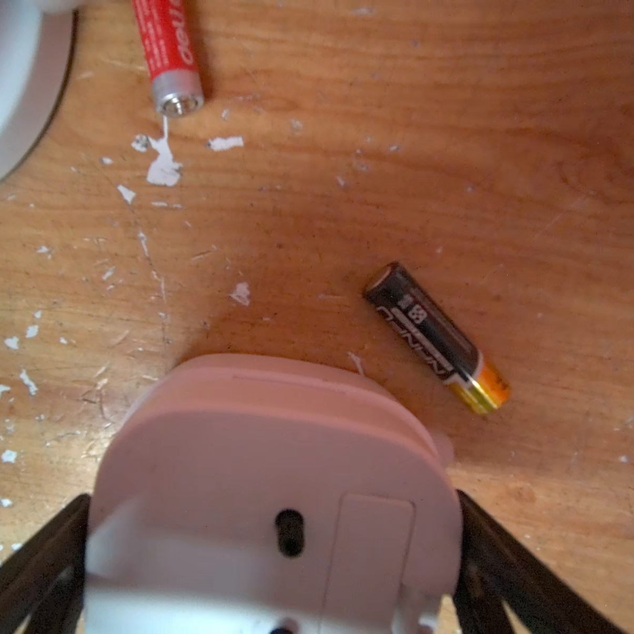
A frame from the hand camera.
Please state the horizontal and vertical adjustment that aligns the gripper's axis with the black-and-gold battery at (414,315). I need it in inches.
Right 1.5 inches / up 1.7 inches.
Distance of the red battery at (167,43) from the gripper fingertips in inches?
4.7 inches.
How much does the wrist need to advance for the fingertips to be even with the black-and-gold battery at (414,315) in inches?
1.0 inches.
